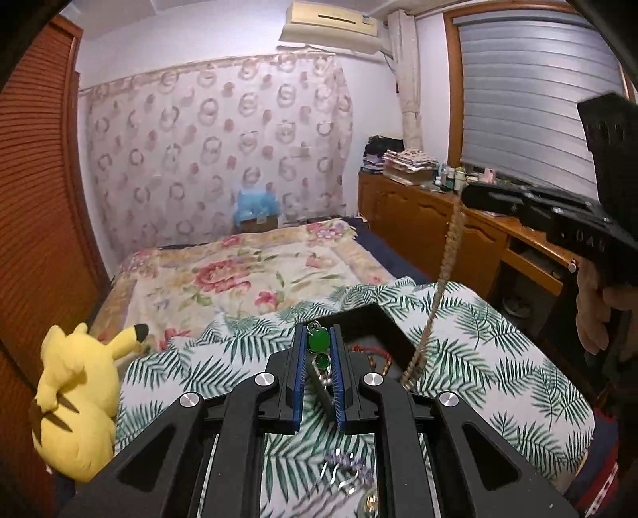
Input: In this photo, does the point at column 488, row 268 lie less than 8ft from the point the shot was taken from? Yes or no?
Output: yes
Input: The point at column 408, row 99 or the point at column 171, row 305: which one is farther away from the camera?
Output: point at column 408, row 99
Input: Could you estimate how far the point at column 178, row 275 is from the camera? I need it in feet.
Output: 3.5
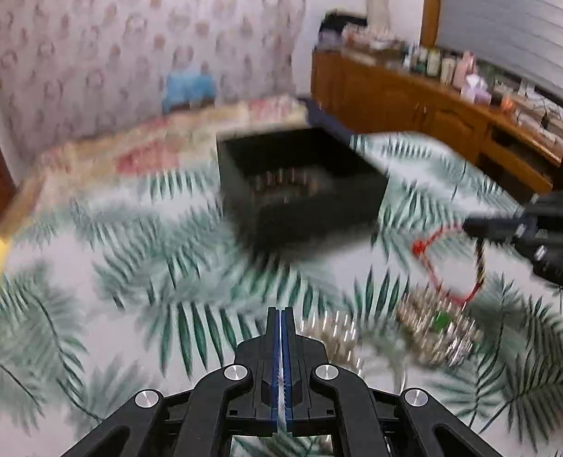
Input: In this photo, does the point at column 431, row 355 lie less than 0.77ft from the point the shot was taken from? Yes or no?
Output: yes
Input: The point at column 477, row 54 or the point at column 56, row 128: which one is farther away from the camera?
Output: point at column 56, row 128
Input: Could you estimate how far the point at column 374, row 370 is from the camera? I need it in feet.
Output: 0.6
